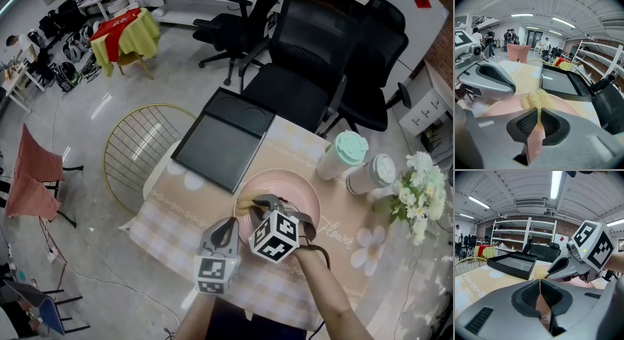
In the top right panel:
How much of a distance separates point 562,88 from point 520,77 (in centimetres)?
20.0

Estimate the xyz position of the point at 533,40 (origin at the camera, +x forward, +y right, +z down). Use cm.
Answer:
(418.4, -61.1, -461.5)

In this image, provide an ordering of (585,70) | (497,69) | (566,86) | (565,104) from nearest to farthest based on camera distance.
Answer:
(497,69) → (565,104) → (566,86) → (585,70)

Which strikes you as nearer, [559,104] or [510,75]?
[559,104]

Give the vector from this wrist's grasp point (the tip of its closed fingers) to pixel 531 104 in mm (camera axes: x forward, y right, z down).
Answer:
(14, -15, 0)

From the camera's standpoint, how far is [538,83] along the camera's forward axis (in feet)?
0.697

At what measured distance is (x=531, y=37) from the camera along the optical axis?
3.961 meters

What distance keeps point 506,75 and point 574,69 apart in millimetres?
3458

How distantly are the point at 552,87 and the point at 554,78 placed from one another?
0.077 metres

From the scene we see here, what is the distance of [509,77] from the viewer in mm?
103

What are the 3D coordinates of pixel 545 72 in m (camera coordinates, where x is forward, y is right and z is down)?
(0.283, 0.033, -0.066)

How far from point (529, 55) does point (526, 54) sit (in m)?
2.605

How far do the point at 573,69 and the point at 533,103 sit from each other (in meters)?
3.440

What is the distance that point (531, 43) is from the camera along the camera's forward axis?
14.297ft

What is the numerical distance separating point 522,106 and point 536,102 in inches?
1.60

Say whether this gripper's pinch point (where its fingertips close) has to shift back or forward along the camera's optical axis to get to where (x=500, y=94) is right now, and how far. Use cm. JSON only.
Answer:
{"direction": "back", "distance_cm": 3.3}

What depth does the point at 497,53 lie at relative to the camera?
294.1 cm

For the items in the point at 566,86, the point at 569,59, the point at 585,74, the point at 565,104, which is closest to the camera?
the point at 565,104

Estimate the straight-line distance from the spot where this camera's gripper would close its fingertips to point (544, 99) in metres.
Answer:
0.025

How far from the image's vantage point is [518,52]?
3.505 feet

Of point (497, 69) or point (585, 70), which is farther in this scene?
point (585, 70)

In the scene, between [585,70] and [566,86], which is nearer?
[566,86]

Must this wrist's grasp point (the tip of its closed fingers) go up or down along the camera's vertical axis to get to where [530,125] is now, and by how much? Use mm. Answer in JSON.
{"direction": "down", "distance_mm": 27}

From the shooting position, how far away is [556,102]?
0.439 ft

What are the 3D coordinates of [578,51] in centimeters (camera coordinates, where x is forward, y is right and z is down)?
(196.2, 212.7, -177.6)

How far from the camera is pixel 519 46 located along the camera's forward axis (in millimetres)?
968

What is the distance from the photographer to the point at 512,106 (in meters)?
0.109
